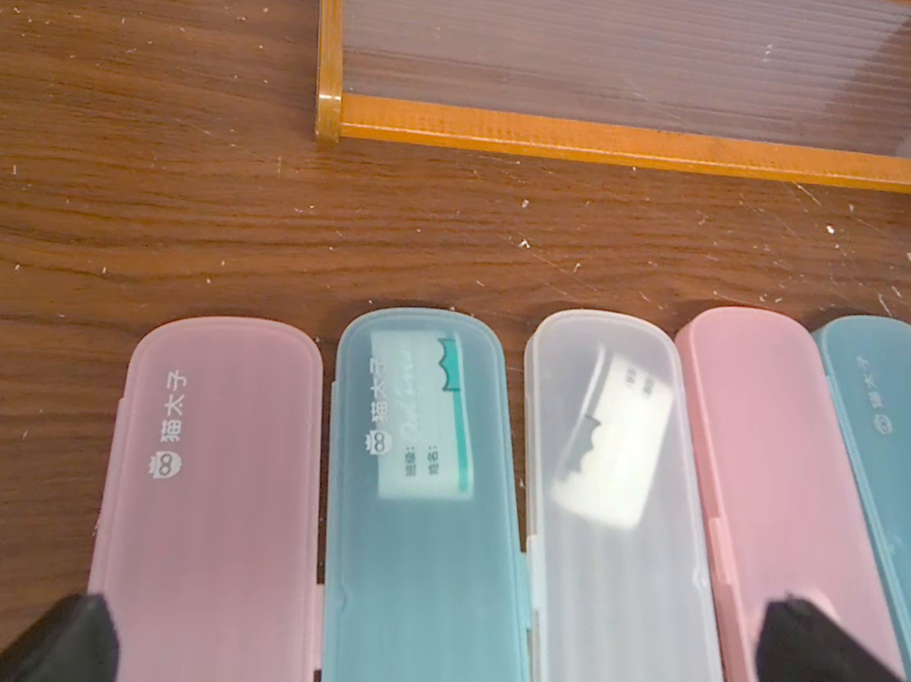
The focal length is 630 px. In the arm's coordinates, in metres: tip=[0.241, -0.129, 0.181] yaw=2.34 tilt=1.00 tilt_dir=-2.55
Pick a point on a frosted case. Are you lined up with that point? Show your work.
Frosted case: pixel (619, 570)
Where the gripper would land, going straight down: (338, 621)
Error right in the image ≈ 0.112 m
Error up in the image ≈ 0.017 m
Image right, in the arm's axes = (cos(yaw), sin(yaw)) = (cos(2.34), sin(2.34)) = (-0.696, 0.718)
Image up, in the arm's axes = (-sin(yaw), cos(yaw)) = (-0.718, -0.696)
Move = error right × image right + error up × image up = 0.112 × (-0.696, 0.718) + 0.017 × (-0.718, -0.696) = (-0.090, 0.069) m
Goal = tip + move = (0.241, -0.129) + (-0.090, 0.069) = (0.151, -0.060) m
Distance to move = √((-0.090)² + 0.069²) = 0.113 m
Lined up (within 0.02 m)? 0.113 ≥ 0.02, so no
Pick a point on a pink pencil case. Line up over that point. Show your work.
Pink pencil case: pixel (208, 516)
Where the gripper would land, going straight down: (338, 621)
Error right in the image ≈ -0.049 m
Error up in the image ≈ 0.031 m
Image right, in the arm's axes = (cos(yaw), sin(yaw)) = (cos(2.34), sin(2.34)) = (-0.696, 0.718)
Image up, in the arm's axes = (-sin(yaw), cos(yaw)) = (-0.718, -0.696)
Move = error right × image right + error up × image up = -0.049 × (-0.696, 0.718) + 0.031 × (-0.718, -0.696) = (0.012, -0.057) m
Goal = tip + move = (0.241, -0.129) + (0.012, -0.057) = (0.253, -0.186) m
Distance to move = √(0.012² + (-0.057)²) = 0.058 m
Lined up already (within 0.02 m)? 0.058 ≥ 0.02, so no
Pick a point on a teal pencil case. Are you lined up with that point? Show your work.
Teal pencil case: pixel (426, 589)
Where the gripper would land, going straight down: (338, 621)
Error right in the image ≈ 0.032 m
Error up in the image ≈ 0.009 m
Image right, in the arm's axes = (cos(yaw), sin(yaw)) = (cos(2.34), sin(2.34)) = (-0.696, 0.718)
Image up, in the arm's axes = (-sin(yaw), cos(yaw)) = (-0.718, -0.696)
Move = error right × image right + error up × image up = 0.032 × (-0.696, 0.718) + 0.009 × (-0.718, -0.696) = (-0.029, 0.017) m
Goal = tip + move = (0.241, -0.129) + (-0.029, 0.017) = (0.212, -0.112) m
Distance to move = √((-0.029)² + 0.017²) = 0.034 m
Lined up (within 0.02 m)? 0.034 ≥ 0.02, so no
